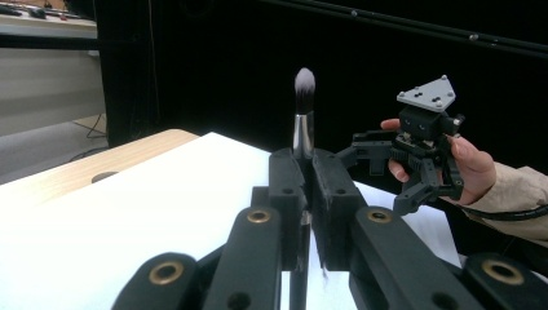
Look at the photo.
[request] what depth is the makeup brush at pixel (301, 110) at
[reply] I'd estimate 9.7cm.
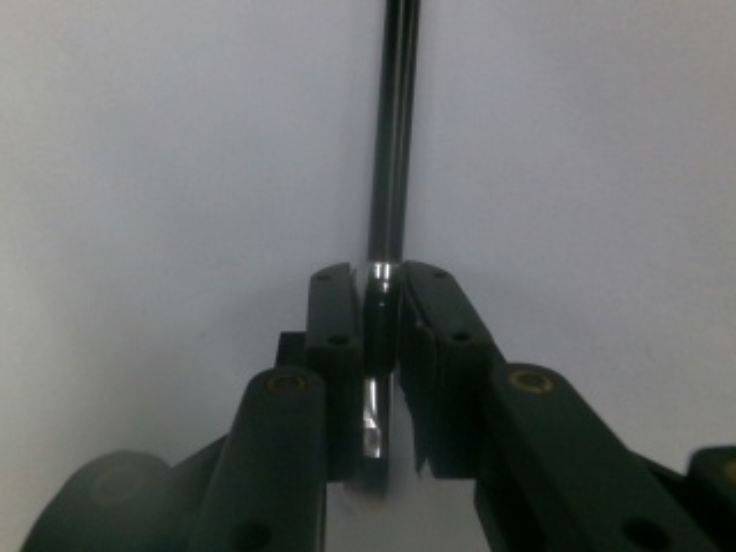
[request] what depth is the dark brush at pixel (392, 148) at
[reply] I'd estimate 10.5cm.
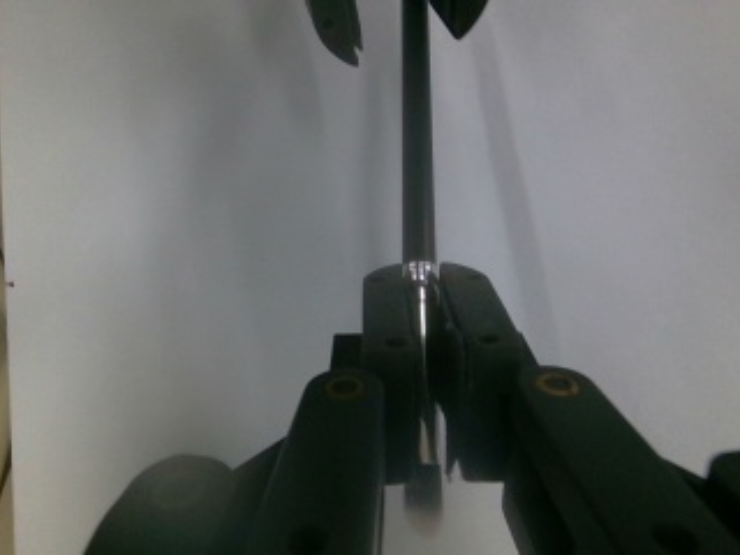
[request] what depth is the surface at (42, 385) at
[reply] I'd estimate 17.2cm.
